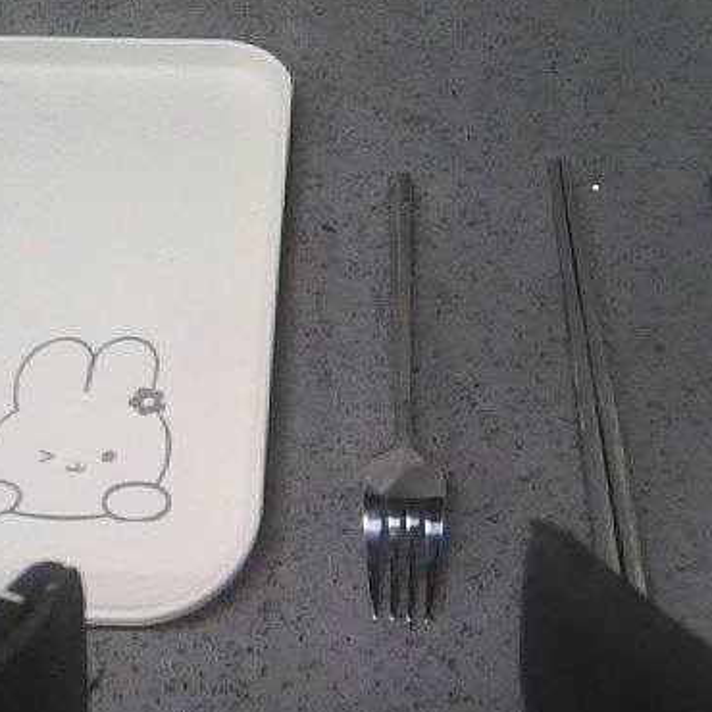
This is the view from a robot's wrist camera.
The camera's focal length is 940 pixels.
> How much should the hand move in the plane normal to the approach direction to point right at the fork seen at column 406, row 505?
Move 3.0 cm to the right and 6.6 cm down.
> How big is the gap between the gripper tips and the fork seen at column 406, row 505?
16.5 cm away.
